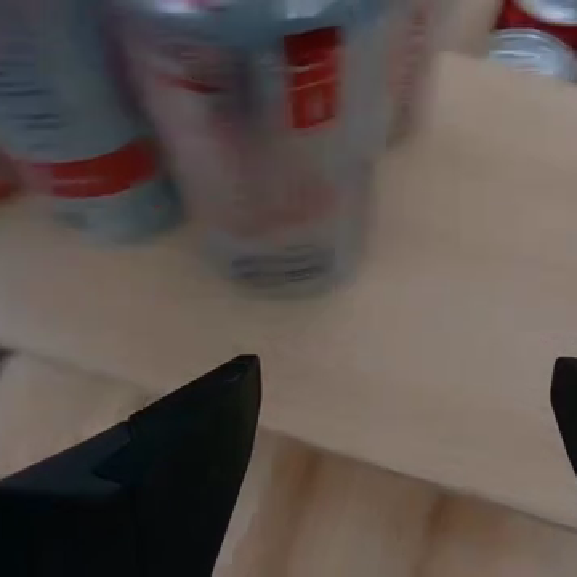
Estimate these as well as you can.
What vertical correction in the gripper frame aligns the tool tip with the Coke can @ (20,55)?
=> up 0.066 m
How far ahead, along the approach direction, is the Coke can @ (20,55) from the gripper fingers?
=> about 0.026 m
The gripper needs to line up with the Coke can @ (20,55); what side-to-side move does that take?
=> left 0.085 m
